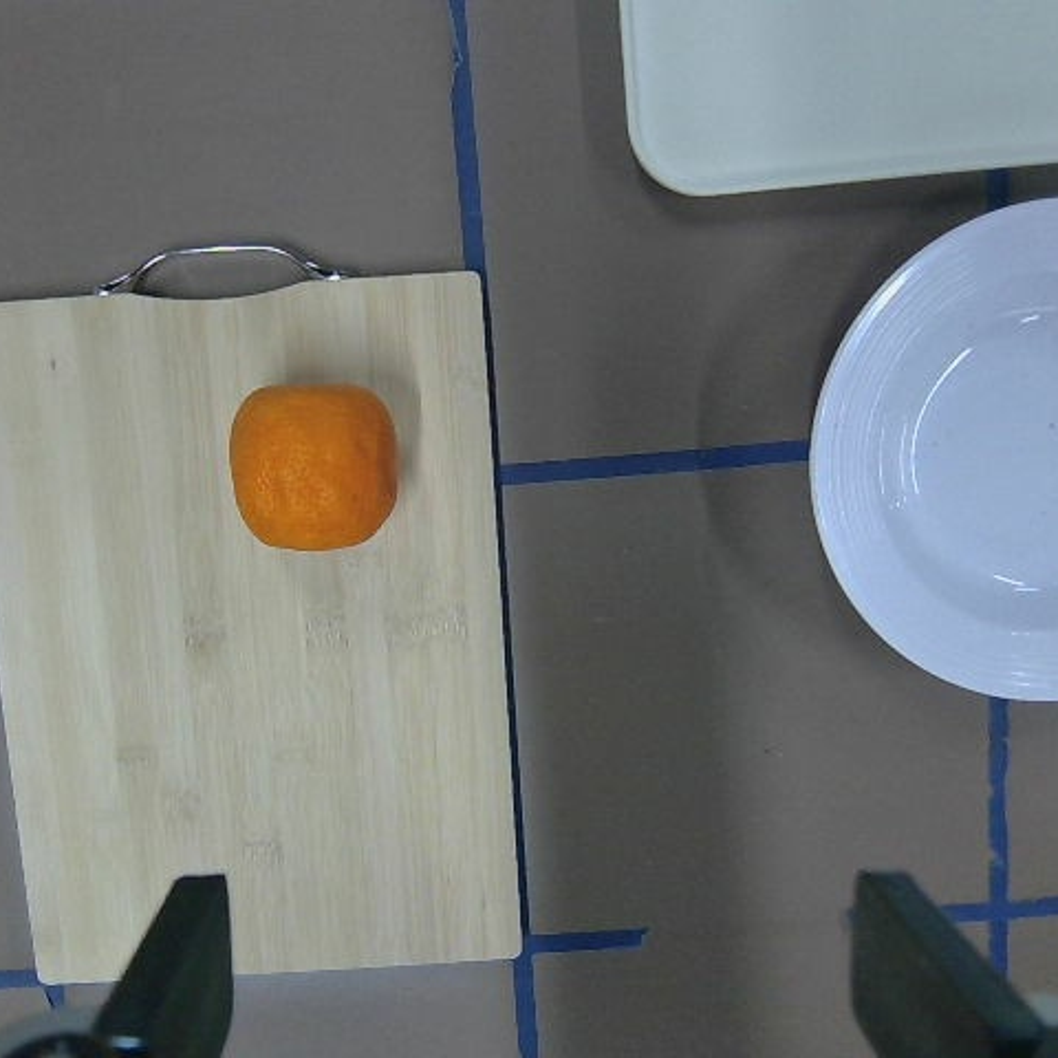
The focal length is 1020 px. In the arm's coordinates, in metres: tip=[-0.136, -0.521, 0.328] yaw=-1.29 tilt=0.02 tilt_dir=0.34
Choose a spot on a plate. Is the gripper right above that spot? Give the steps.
Plate: pixel (984, 441)
Spot straight below the gripper: (486, 594)
Error right in the image ≈ 0.233 m
Error up in the image ≈ 0.066 m
Image right, in the arm's axes = (cos(yaw), sin(yaw)) = (cos(-1.29), sin(-1.29)) = (0.277, -0.961)
Image up, in the arm's axes = (-sin(yaw), cos(yaw)) = (0.961, 0.277)
Move = error right × image right + error up × image up = 0.233 × (0.277, -0.961) + 0.066 × (0.961, 0.277) = (0.128, -0.206) m
New position = tip + move = (-0.136, -0.521) + (0.128, -0.206) = (-0.008, -0.727) m
Length of the move = √(0.128² + (-0.206)²) = 0.243 m
Lined up (within 0.02 m)? 0.243 ≥ 0.02, so no
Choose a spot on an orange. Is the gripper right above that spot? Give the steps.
Orange: pixel (311, 450)
Spot straight below the gripper: (486, 594)
Error right in the image ≈ -0.068 m
Error up in the image ≈ 0.070 m
Image right, in the arm's axes = (cos(yaw), sin(yaw)) = (cos(-1.29), sin(-1.29)) = (0.277, -0.961)
Image up, in the arm's axes = (-sin(yaw), cos(yaw)) = (0.961, 0.277)
Move = error right × image right + error up × image up = -0.068 × (0.277, -0.961) + 0.070 × (0.961, 0.277) = (0.048, 0.085) m
New position = tip + move = (-0.136, -0.521) + (0.048, 0.085) = (-0.088, -0.436) m
Length of the move = √(0.048² + 0.085²) = 0.098 m
Lined up (within 0.02 m)? 0.098 ≥ 0.02, so no
